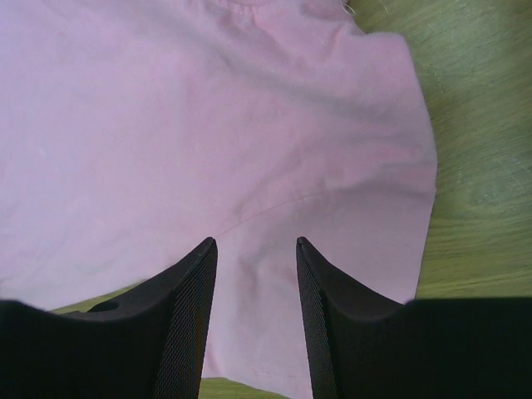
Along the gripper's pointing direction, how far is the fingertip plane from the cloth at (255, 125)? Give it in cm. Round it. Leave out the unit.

8

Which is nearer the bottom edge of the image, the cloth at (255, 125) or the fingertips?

the fingertips

